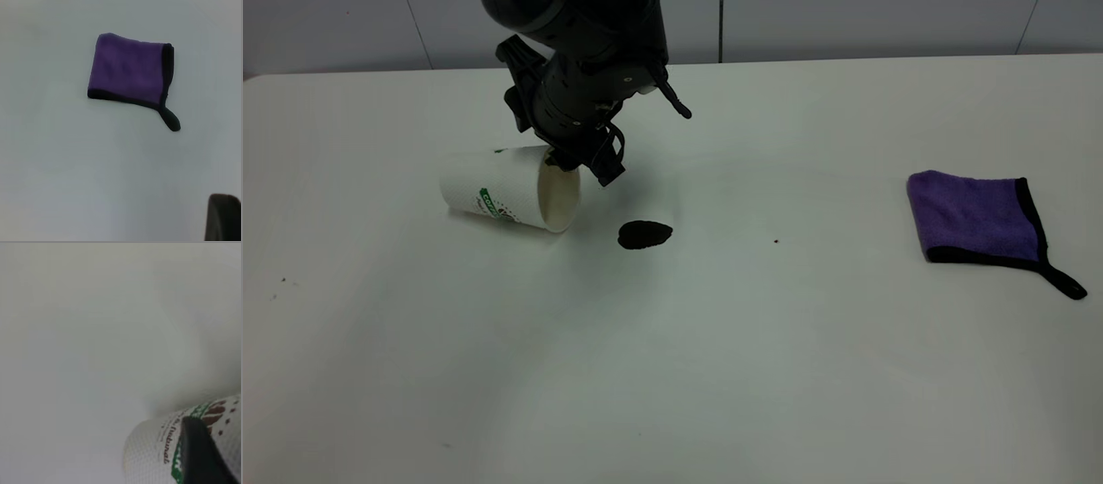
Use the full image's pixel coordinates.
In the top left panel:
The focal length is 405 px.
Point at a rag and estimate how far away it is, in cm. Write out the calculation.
Pixel: (128, 70)
Edge pixels: (91, 72), (169, 87)
Apparent span = √((169 − 91)² + (87 − 72)²) = 79 px
True span ≈ 11.2 cm
Depth = focal length × true span ÷ apparent span = 405 × 11.2 ÷ 79 = 57.4 cm
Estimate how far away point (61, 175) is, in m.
0.503
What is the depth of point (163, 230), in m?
0.466
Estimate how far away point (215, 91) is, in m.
0.581
